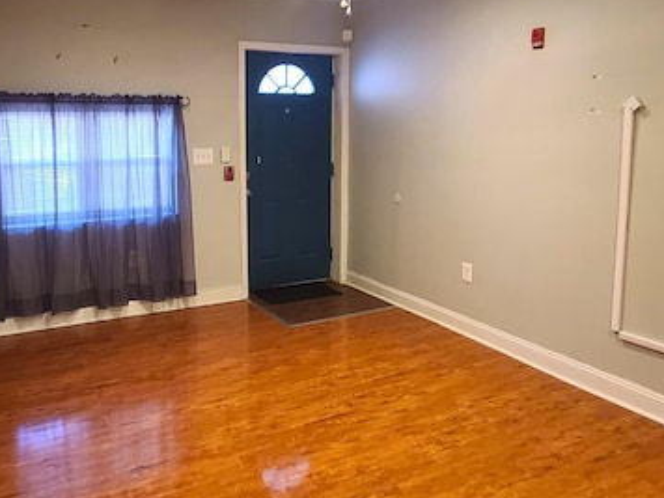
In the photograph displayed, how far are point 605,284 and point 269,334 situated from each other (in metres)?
2.15

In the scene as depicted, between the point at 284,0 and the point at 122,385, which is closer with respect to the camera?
the point at 122,385

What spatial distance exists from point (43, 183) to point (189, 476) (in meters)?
2.63

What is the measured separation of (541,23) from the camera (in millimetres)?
3962

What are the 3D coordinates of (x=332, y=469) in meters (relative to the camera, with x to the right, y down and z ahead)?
(0.00, 0.95, 2.77)

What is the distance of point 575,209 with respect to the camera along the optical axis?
384 centimetres

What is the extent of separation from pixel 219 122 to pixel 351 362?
2268 mm

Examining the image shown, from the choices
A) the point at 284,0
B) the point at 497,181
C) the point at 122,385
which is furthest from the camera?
the point at 284,0

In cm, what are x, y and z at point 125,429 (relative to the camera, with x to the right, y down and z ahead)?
(-102, 90, 304)

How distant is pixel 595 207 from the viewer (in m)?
3.72

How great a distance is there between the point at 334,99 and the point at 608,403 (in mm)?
3397

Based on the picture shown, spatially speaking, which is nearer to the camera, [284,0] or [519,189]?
[519,189]

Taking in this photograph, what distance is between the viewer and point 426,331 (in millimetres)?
4757

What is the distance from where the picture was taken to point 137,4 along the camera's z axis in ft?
15.2

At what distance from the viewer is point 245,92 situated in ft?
17.4

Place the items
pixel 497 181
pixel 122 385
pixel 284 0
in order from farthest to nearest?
pixel 284 0 → pixel 497 181 → pixel 122 385

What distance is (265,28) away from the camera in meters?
5.21

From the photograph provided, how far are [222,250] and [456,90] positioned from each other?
7.15ft

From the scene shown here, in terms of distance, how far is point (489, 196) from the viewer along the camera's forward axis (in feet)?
14.5

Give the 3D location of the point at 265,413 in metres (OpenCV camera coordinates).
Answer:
(-0.35, 0.86, 3.30)

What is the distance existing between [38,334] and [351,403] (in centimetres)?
245

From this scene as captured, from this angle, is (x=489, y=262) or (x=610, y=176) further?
(x=489, y=262)

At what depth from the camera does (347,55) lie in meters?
5.67
